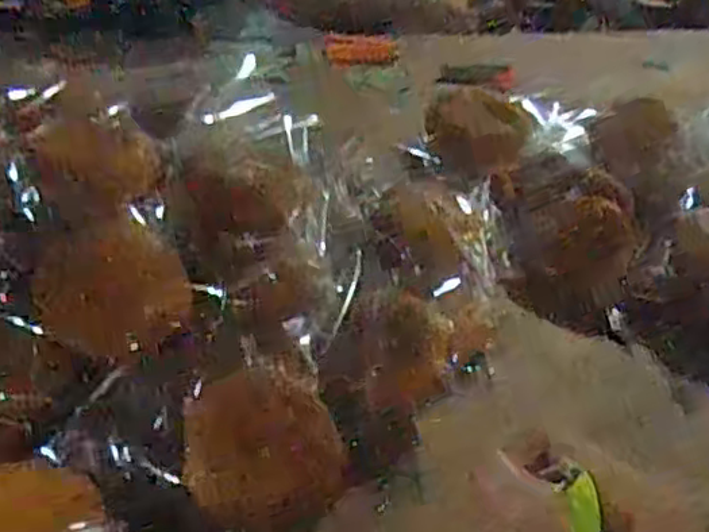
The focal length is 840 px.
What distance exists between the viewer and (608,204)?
2.160ft

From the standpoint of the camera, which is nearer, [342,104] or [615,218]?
[615,218]

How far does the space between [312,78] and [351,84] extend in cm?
4.8

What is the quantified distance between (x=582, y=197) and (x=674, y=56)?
59.1cm

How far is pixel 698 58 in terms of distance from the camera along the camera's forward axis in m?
1.129

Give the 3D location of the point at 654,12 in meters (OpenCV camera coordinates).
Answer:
(0.714, -0.603, 1.988)

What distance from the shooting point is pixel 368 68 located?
1.028 meters

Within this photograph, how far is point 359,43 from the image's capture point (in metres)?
1.033

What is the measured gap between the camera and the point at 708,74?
112.1 centimetres

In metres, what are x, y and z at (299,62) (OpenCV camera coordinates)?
(-0.067, -0.247, 1.024)

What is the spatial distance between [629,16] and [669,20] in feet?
0.375

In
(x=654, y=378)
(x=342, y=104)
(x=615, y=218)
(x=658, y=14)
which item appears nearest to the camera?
(x=654, y=378)

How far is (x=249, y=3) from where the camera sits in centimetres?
117.8

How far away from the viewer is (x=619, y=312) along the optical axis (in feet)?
1.949

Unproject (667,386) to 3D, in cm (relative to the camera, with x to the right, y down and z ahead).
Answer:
(20.5, 7.9, 54.7)

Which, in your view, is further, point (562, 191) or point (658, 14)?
point (658, 14)

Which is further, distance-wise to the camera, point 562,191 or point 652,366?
point 562,191

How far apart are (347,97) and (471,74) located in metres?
0.151

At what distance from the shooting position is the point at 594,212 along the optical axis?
666 millimetres

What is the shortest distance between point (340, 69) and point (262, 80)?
0.103 metres

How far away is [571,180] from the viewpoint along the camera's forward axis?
2.211 feet

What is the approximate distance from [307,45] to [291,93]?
0.213 ft

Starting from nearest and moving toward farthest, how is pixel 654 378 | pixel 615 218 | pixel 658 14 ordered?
pixel 654 378 < pixel 615 218 < pixel 658 14
